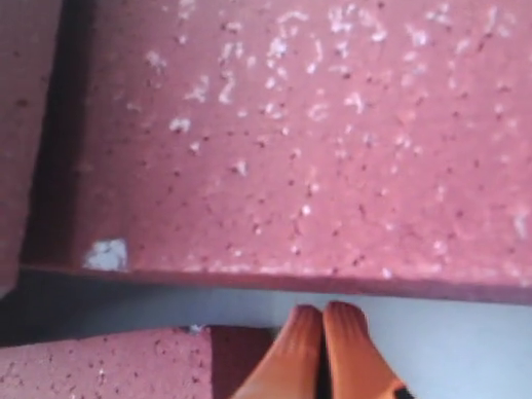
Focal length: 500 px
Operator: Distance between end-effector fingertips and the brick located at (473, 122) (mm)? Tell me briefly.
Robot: 62 mm away.
